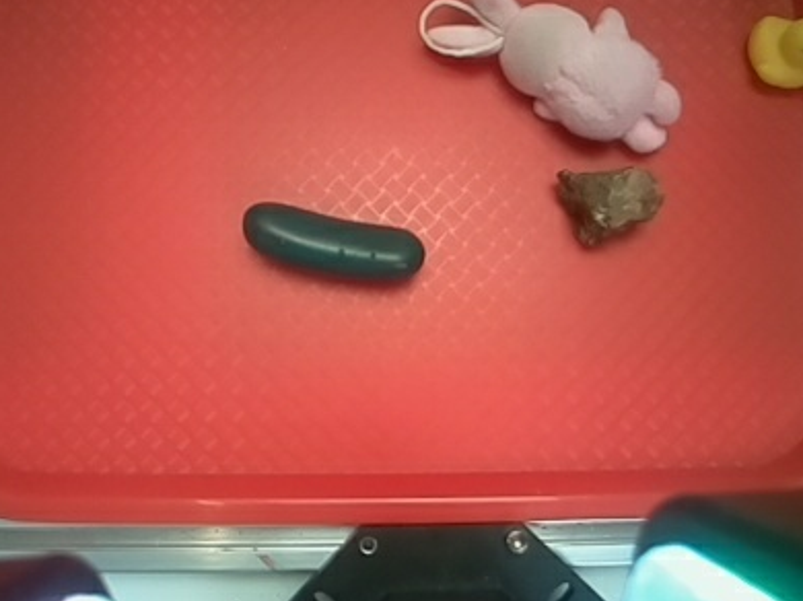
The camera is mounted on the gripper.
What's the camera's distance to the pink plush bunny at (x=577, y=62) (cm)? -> Approximately 26.7 cm
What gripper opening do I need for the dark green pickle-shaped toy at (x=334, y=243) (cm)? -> Approximately 2.3 cm
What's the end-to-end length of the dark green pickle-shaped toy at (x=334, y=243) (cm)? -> Approximately 7.3 cm
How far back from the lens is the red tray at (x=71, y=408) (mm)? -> Approximately 285 mm
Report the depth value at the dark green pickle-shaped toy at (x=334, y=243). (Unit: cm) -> Approximately 27.1 cm
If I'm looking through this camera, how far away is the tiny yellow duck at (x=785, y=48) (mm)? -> Approximately 282 mm
